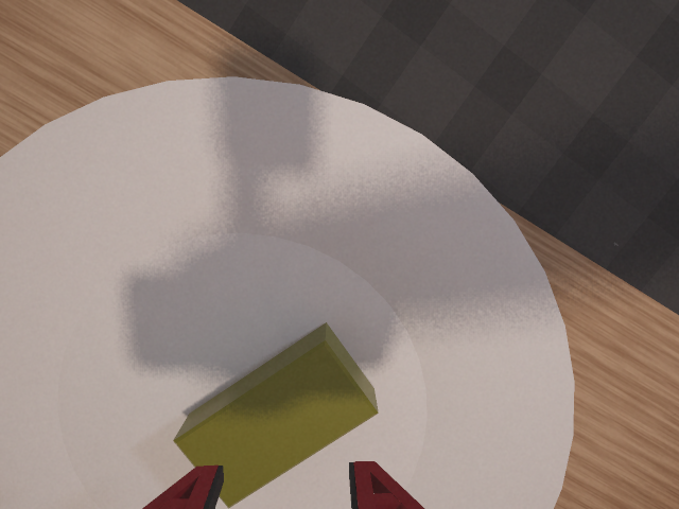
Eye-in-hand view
What's the camera depth reading for the plate located at (243,265)? Report lengths in m. Format: JSON
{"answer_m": 0.194}
Tell me the distance from the viewpoint to the block located at (279,415). Report lengths in m. Format: JSON
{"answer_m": 0.180}
Does the spot at pixel (101,463) lie beyond 0.1 metres of the camera? Format: JSON
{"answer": true}
The plate located at (243,265) is how far from the block located at (279,415)? Report lengths in m. Format: JSON
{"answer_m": 0.059}
Distance from the spot at pixel (488,195) to the spot at pixel (658,211)? Report lengths in m. Format: JSON
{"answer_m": 0.075}
